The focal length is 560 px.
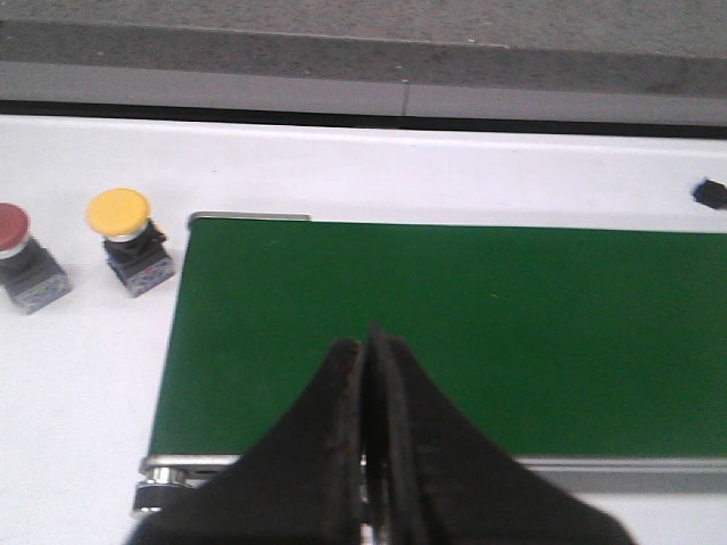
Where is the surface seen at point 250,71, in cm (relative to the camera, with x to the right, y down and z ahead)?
(-9.5, -16.9, 46.4)

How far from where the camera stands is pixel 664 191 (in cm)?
49.9

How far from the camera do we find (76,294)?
0.40 m

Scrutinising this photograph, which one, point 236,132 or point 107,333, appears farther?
point 236,132

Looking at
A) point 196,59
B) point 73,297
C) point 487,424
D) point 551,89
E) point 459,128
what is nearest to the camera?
point 487,424

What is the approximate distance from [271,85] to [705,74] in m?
0.38

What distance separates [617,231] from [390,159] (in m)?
0.20

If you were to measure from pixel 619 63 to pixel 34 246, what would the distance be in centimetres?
46.5

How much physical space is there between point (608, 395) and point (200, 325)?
0.758 ft

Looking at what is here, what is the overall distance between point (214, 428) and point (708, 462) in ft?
0.85

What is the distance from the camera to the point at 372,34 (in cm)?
44.2

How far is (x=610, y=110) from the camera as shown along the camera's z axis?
0.52m

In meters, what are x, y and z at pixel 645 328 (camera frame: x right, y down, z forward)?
(0.170, 0.033, 0.340)

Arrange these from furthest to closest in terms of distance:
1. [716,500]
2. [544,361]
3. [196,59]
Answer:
[196,59] → [716,500] → [544,361]

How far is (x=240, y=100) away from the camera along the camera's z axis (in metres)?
0.50

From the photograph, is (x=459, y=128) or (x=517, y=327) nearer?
(x=517, y=327)

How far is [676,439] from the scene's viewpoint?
30.4 centimetres

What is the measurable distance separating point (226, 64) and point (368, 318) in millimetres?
263

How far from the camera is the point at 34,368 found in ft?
1.20

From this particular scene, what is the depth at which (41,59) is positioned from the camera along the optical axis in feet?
1.48

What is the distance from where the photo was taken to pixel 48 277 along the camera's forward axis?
1.234 feet

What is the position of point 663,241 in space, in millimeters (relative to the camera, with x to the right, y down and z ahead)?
(202, -21, 377)

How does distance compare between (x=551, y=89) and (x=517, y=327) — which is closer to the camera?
(x=517, y=327)
